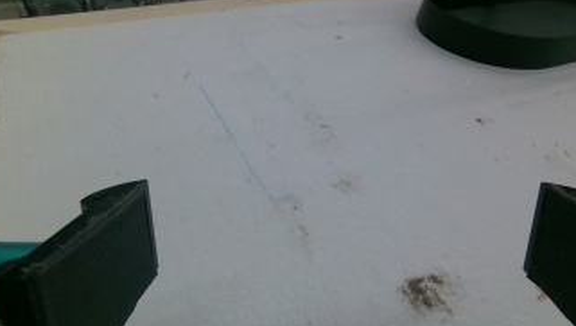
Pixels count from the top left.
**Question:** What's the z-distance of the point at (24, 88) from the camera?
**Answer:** It's roughly 274 mm from the lens.

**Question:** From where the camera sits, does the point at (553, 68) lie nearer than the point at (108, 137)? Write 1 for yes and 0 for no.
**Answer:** 0

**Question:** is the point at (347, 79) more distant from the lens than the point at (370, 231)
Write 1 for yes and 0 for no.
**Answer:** 1

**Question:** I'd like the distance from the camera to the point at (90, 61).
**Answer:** The camera is 307 mm from the point at (90, 61).

